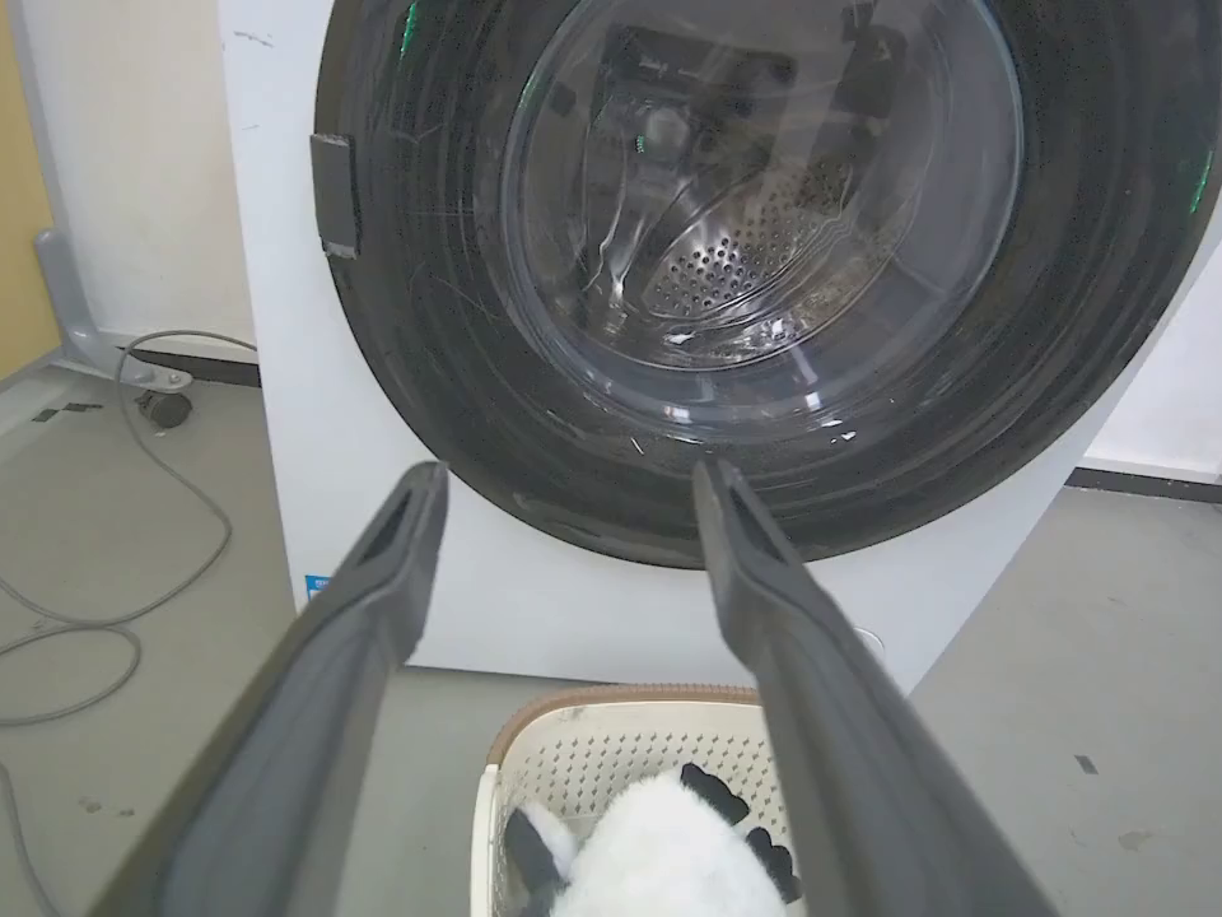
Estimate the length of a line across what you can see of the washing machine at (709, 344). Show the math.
True size ≈ 55.7 cm
Edge pixels: (260, 344), (1144, 344)
Size in pixels = 1144 - 260 = 884 px
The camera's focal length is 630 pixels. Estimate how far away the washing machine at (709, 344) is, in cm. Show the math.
Distance = focal length * true size / size in pixels = 630 * 55.7 / 884 = 39.7 cm
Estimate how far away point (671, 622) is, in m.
0.570
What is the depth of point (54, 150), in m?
0.838
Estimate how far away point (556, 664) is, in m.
0.602
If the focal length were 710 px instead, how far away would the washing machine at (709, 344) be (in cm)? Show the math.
Distance = focal length * true size / size in pixels = 710 * 55.7 / 884 = 44.7 cm
